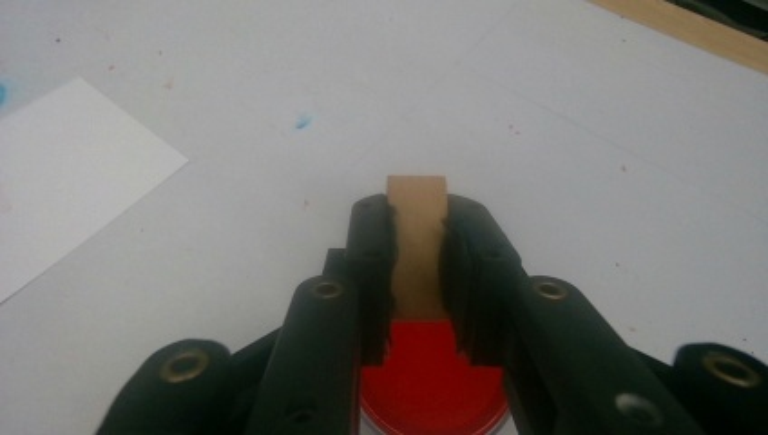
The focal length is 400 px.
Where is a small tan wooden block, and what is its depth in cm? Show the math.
Location: (417, 194)
Opposite edges: (417, 176), (417, 318)
Size in the image = 318 - 176 = 142 px
Actual size: about 3.9 cm
Distance = focal length * actual size / size in the image = 400 * 3.9 / 142 = 11.0 cm
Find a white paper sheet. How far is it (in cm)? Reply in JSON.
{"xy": [84, 158], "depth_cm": 22.4}
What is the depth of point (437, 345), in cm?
17.0
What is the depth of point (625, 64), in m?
0.304
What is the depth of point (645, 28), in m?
0.333
